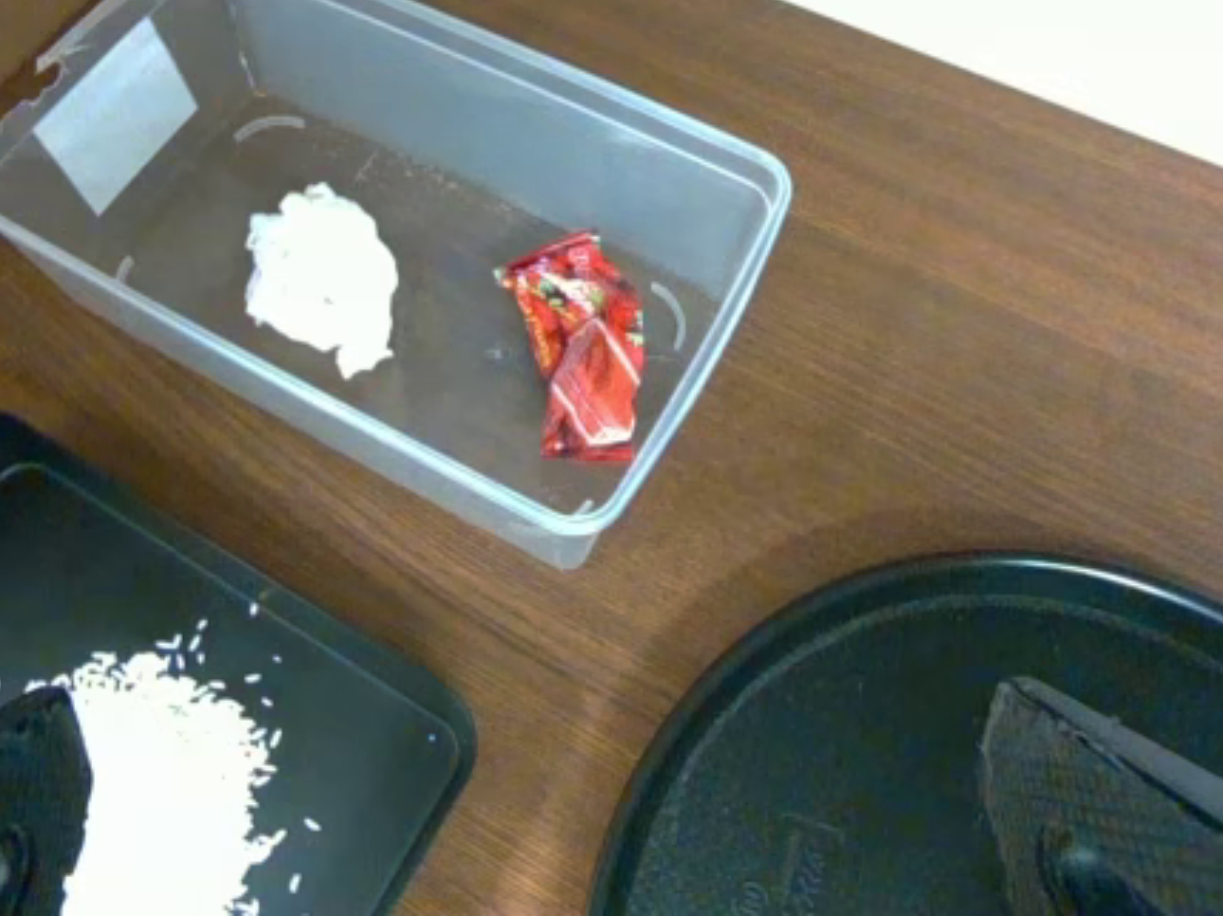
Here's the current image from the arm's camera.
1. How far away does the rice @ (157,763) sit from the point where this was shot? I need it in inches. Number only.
14.5
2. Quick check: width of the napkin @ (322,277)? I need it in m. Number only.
0.070
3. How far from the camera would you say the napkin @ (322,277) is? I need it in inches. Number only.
17.0
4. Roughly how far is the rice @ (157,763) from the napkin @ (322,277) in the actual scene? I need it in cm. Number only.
21.9
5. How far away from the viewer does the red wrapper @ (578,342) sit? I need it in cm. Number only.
41.8
